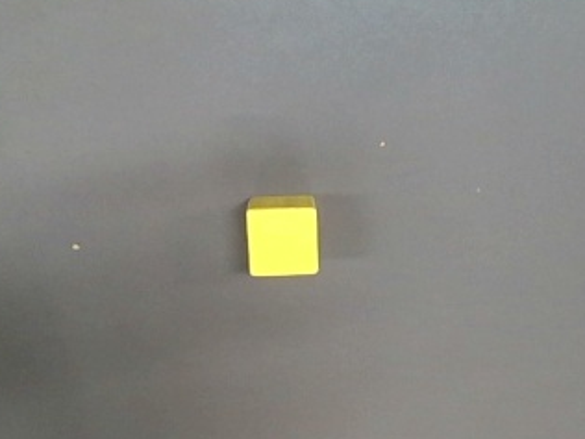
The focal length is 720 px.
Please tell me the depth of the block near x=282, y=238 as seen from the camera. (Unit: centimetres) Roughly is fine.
approximately 51 centimetres
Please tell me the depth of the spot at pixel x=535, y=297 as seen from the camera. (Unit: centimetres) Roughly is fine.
approximately 57 centimetres
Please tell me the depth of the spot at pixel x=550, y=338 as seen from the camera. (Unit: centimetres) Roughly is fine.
approximately 58 centimetres
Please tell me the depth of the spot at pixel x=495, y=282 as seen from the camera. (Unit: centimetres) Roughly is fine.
approximately 57 centimetres
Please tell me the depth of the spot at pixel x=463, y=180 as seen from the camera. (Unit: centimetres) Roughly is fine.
approximately 55 centimetres
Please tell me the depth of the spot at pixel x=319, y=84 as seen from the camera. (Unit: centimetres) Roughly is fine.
approximately 53 centimetres
